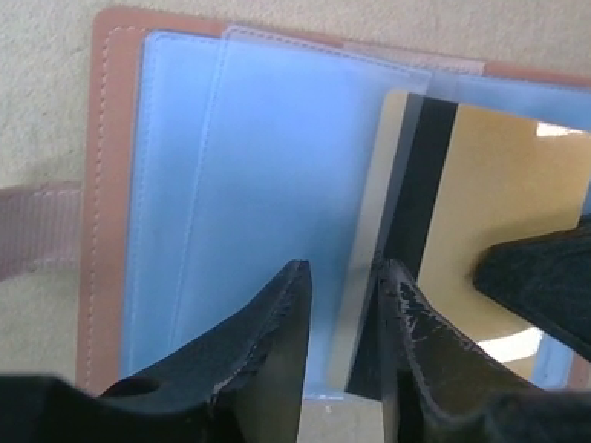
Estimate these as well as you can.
**What depth does the camera see the surface at (564,91) at?**
Somewhere near 17.0 centimeters.

**How much farther than the surface at (412,51) is the surface at (374,403) from the camera?**
Approximately 3.0 centimeters.

**From this vantage point, how far off is the surface at (551,423)?**
Roughly 3.1 centimeters.

**How far is the surface at (273,212) from where the picture was taken?**
About 15.1 centimeters.

**What distance is the surface at (310,201) from the camera at?**
Roughly 15.1 centimeters from the viewpoint.

**Work out how far the surface at (418,149) is from the camera's viewpoint.**
Somewhere near 14.5 centimeters.

